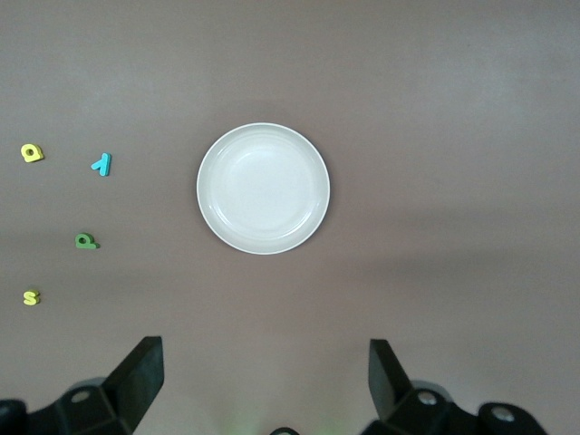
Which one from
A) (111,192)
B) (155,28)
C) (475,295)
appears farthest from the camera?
(475,295)

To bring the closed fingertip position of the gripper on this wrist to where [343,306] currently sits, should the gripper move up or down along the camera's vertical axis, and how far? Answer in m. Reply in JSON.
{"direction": "down", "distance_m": 0.090}

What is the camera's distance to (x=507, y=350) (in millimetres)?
619

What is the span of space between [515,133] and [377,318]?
14.45 inches

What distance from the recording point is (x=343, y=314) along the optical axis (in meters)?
0.599

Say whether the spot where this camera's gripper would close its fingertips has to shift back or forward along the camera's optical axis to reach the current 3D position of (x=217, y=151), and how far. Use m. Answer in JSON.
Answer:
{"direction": "forward", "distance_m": 0.356}

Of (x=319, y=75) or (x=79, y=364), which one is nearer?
(x=319, y=75)

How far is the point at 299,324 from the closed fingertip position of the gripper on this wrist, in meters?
0.457

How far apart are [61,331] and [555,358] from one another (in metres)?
0.876

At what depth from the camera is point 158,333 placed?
1.985ft

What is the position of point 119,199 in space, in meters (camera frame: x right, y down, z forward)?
(-0.273, -0.030, 0.550)

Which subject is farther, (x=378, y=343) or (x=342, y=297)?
(x=342, y=297)

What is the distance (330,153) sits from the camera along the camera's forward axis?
21.17 inches

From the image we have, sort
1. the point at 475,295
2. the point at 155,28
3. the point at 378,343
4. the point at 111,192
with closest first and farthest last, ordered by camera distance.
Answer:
the point at 378,343 → the point at 155,28 → the point at 111,192 → the point at 475,295

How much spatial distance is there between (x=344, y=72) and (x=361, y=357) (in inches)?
18.71

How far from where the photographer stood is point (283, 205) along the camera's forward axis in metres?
0.552

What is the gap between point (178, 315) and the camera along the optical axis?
1.961 feet

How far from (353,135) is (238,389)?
19.11 inches

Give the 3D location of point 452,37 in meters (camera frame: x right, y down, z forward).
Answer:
(0.232, -0.262, 0.503)

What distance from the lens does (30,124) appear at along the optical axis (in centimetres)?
52.1

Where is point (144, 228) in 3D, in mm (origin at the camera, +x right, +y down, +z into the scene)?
(-237, 16, 561)

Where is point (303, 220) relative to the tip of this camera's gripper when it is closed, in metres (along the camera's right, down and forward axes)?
(0.028, -0.057, 0.388)

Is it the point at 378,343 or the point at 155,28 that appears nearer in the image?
the point at 378,343

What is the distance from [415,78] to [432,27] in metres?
0.072

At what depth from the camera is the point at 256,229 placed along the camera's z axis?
559mm

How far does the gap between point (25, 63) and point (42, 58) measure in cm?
2.6

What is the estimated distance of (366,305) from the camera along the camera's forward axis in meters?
0.596
